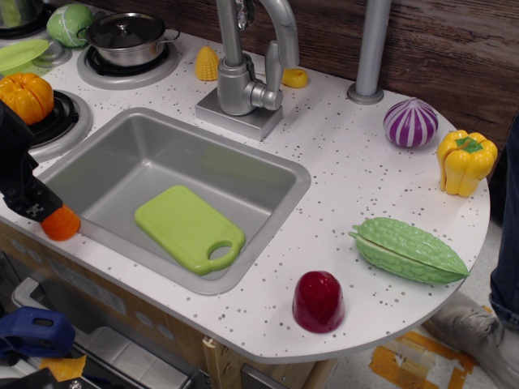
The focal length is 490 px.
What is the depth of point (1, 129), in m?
0.354
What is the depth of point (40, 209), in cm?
38.3
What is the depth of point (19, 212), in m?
0.385
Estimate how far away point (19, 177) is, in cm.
36.7
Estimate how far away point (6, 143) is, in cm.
36.5
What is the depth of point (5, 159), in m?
0.374
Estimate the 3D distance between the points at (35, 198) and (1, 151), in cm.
4.3
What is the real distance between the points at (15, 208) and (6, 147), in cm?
4.7
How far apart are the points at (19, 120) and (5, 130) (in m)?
0.020
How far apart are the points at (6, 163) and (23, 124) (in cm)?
3.2
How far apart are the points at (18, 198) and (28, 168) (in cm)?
9.9
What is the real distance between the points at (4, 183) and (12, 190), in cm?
1.0
